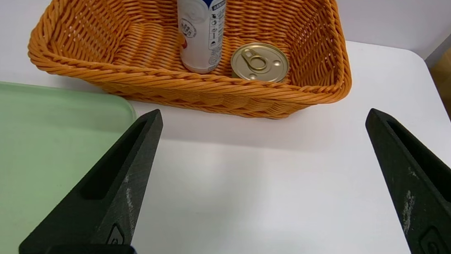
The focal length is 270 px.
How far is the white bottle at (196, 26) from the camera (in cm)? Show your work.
Real size ~ 4.8 cm
Edges: (178, 26), (224, 26)
Apparent size = 224 - 178 = 46 px
Depth = focal length * real size / apparent size = 270 * 4.8 / 46 = 28.2 cm
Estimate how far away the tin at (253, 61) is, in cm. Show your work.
Real size ~ 6.8 cm
Edges: (230, 59), (289, 64)
Apparent size = sqrt((289 - 230)**2 + (64 - 59)**2) = 59 px
Depth = focal length * real size / apparent size = 270 * 6.8 / 59 = 31.1 cm
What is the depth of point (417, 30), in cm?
41.5
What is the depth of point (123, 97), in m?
0.318
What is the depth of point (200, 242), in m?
0.251
